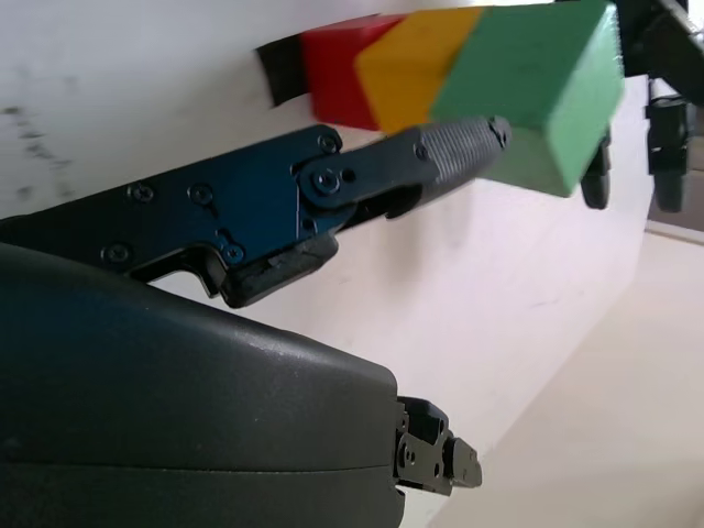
When you look at this photo, can you tell me which of the two, the spot at pixel column 334, row 119 or the spot at pixel column 559, row 440, is positioned farther away from the camera that took it?
The spot at pixel column 559, row 440
Could you check if the spot at pixel column 465, row 413 is closer to the camera than 40in?
Yes
How much further from the camera does the spot at pixel column 517, row 477 appear to be than the spot at pixel column 221, row 411? Roughly is fine.
20in
distance the spot at pixel column 221, row 411 and the spot at pixel column 635, row 441
Roughly is fine.
27in
Tell me how far into the scene the spot at pixel column 678, row 156 sits, measured from the camera. Roughly is fine.
10in
distance from the spot at pixel column 517, row 477 to the spot at pixel column 334, row 119? Roughly is fine.
22in
